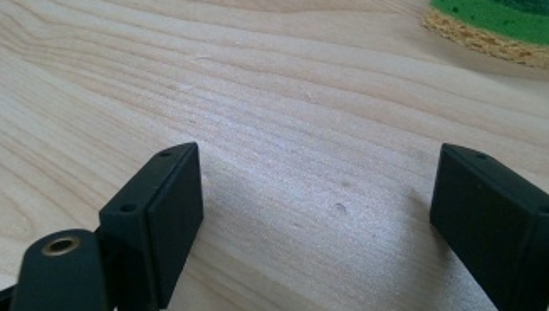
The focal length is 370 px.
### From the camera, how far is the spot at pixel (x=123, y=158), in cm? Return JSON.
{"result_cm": 11.7}

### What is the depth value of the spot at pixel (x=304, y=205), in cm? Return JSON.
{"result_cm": 10.7}

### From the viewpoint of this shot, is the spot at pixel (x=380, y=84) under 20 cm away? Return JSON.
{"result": true}

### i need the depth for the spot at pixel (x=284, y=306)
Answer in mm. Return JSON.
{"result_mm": 94}

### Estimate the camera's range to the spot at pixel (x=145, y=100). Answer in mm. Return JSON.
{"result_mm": 127}

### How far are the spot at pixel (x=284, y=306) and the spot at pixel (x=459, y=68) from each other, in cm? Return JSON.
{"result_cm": 10.2}

